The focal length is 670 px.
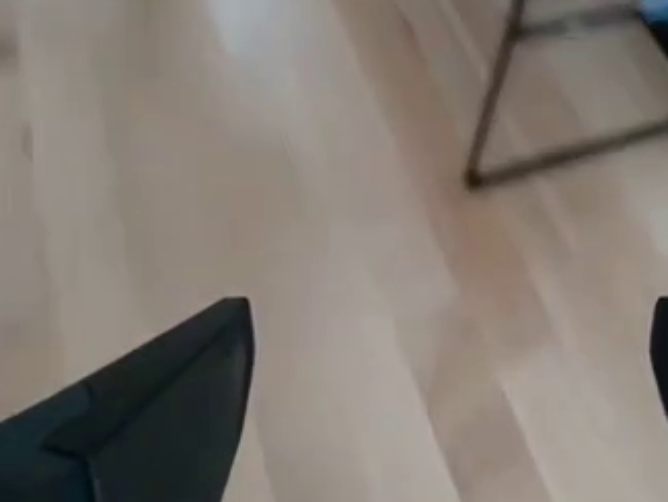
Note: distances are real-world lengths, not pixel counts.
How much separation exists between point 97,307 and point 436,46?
0.308 meters

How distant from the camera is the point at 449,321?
16.01 inches

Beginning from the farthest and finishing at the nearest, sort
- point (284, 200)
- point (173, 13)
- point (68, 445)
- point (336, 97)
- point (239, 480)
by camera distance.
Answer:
1. point (173, 13)
2. point (336, 97)
3. point (284, 200)
4. point (239, 480)
5. point (68, 445)

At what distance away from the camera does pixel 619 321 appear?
40.5cm

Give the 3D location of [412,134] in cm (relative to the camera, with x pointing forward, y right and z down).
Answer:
(47.2, 5.6, -8.3)

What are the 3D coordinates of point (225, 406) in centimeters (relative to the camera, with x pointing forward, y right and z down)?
(9.4, -1.5, 2.1)

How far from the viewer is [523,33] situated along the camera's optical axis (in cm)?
32.5

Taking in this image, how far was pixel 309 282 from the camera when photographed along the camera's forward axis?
420 millimetres

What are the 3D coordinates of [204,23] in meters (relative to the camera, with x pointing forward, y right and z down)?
(0.520, -0.098, -0.175)

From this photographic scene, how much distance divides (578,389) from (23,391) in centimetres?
31.6

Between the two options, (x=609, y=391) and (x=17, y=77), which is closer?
(x=609, y=391)

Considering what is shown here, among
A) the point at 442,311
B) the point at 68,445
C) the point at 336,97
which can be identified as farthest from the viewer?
the point at 336,97

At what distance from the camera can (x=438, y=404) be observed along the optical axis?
0.384m

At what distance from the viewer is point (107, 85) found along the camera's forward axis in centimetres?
49.2

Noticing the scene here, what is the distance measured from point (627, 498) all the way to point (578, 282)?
131 mm

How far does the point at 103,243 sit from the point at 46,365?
0.263ft

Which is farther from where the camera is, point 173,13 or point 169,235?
point 173,13

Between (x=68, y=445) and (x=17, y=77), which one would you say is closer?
(x=68, y=445)

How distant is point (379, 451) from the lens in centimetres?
37.3

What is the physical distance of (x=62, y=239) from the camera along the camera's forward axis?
43.5 cm

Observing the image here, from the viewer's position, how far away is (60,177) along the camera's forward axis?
456mm

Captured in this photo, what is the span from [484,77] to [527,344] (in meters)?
0.212

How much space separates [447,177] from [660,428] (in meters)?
0.206
